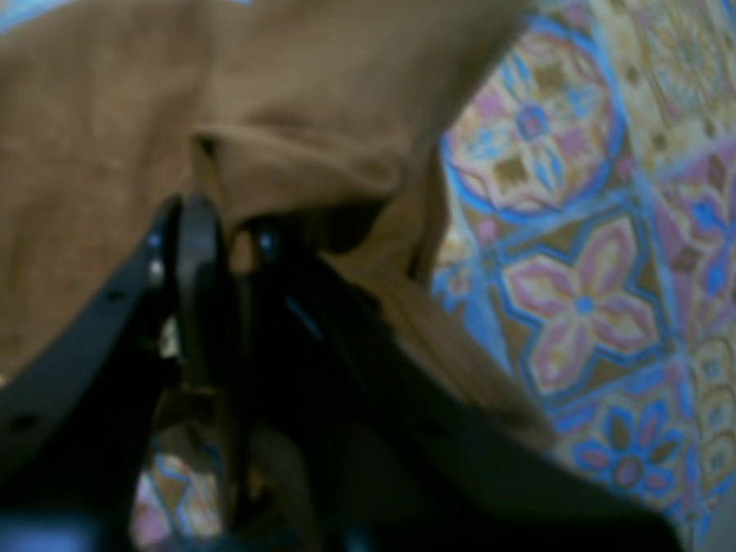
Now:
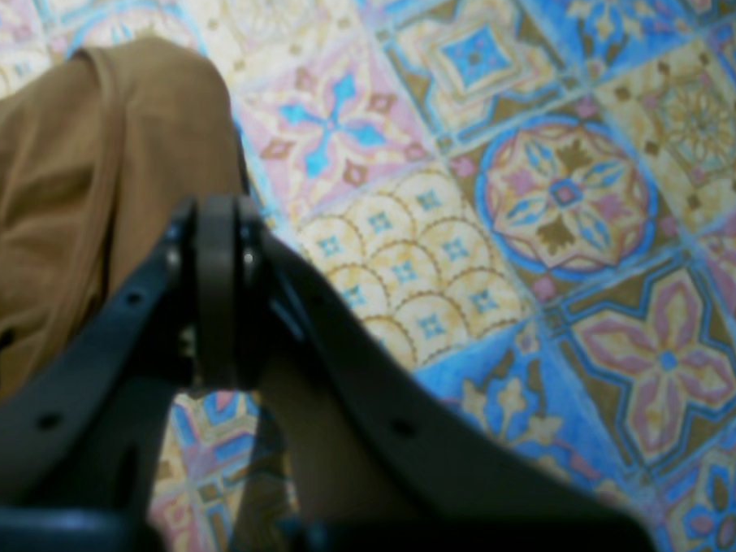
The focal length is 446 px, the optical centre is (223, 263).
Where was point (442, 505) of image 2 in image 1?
on the gripper
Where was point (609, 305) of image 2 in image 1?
[543, 249]
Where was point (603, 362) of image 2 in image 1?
[522, 305]
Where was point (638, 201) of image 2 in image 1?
[602, 138]
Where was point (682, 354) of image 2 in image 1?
[602, 300]
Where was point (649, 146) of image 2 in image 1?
[630, 73]
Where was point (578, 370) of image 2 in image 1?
[500, 312]
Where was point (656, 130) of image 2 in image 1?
[642, 55]
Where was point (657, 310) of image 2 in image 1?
[588, 256]
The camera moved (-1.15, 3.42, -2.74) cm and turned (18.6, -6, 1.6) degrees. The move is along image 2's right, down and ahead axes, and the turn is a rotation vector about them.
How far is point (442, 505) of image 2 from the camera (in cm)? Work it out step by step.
Match in image 1: it moves with the camera, so can't triangulate
Estimated depth ≈ 4.4 cm
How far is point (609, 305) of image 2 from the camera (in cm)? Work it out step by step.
Match in image 1: (543, 249)
Lens distortion: small
Corrected for the turn = (543, 249) rotated by (-18.6, 6, -1.6) degrees = (638, 392)
Disparity in y = 392 − 305 = 87 px
Pixels from centre = 392 − 263 = 129 px
Depth = (focal length × move down − pixels from centre × move ahead) ÷ disparity = (446 × 3.42 − 129 × (-2.74)) ÷ 87 = (1525.32 − (-353.46)) ÷ 87 = 1878.78 ÷ 87 = 21.6 cm
